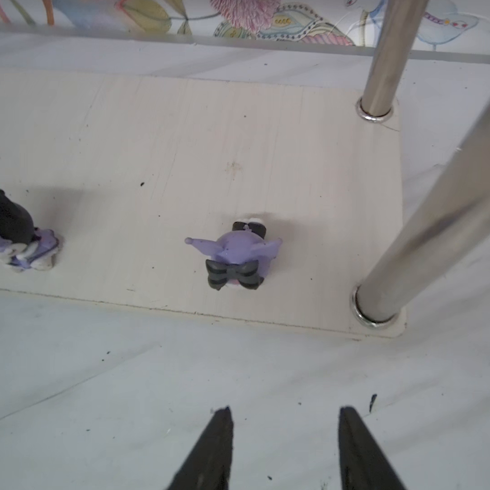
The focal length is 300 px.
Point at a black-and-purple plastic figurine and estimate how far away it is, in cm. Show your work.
Position in the image: (241, 255)
Edge pixels: (230, 231), (249, 289)
Apparent span = √((249 - 230)² + (289 - 231)²) = 61 px
Physical span ≈ 3.3 cm
Depth = focal length · physical span / apparent span = 300 · 3.3 / 61 = 16.2 cm
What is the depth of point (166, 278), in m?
0.206
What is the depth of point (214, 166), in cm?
23.8
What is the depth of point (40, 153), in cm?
24.9
